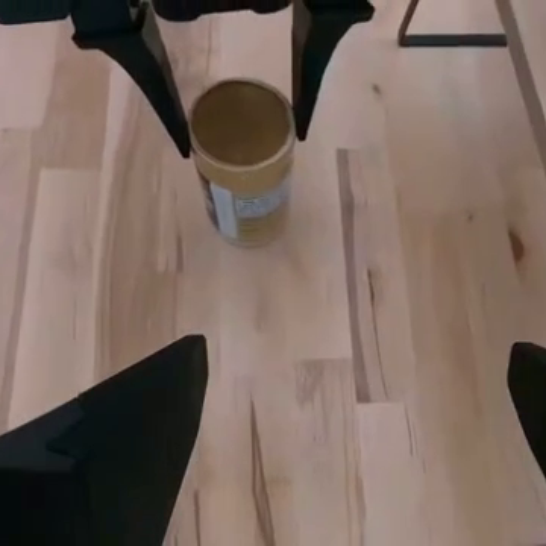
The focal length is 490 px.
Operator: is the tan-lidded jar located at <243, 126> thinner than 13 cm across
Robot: yes
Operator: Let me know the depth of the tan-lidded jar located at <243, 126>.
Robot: 0.260 m
